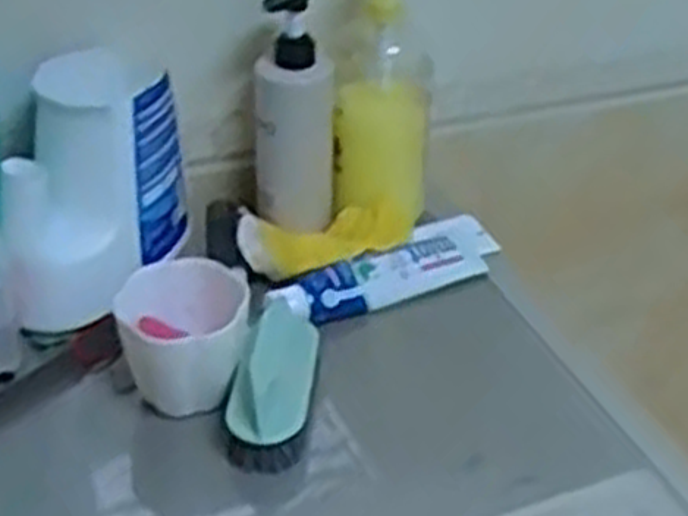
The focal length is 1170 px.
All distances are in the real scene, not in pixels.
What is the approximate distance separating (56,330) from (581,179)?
626 millimetres

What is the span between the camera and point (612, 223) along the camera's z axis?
1367 millimetres

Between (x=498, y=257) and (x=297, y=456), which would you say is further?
(x=498, y=257)

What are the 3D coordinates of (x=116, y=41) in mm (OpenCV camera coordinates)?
(-195, -186, 1007)

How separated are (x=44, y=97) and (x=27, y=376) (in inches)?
9.02

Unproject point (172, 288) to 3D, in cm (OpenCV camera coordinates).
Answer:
(-13.2, 2.3, 91.9)

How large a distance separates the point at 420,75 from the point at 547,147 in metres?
0.265

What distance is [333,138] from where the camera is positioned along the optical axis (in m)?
1.041

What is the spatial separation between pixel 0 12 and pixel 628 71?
66.3 cm

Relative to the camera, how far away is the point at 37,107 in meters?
0.960

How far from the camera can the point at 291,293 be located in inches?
37.15

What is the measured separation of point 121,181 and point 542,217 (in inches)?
22.27

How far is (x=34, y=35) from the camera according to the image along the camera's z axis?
939 mm

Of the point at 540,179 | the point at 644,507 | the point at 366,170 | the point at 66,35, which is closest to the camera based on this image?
the point at 644,507

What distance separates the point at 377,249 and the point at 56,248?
26.5 cm

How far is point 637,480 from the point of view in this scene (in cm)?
82.7

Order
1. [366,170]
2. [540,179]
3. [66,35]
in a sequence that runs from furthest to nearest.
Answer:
[540,179] → [366,170] → [66,35]

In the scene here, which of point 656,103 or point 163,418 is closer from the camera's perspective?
point 163,418

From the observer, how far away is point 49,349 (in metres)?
0.952

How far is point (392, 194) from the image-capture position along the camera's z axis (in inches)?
42.86

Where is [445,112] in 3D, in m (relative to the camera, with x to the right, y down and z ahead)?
(0.100, -0.144, 1.141)

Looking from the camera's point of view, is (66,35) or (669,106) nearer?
(66,35)

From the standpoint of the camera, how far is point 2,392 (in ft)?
2.981
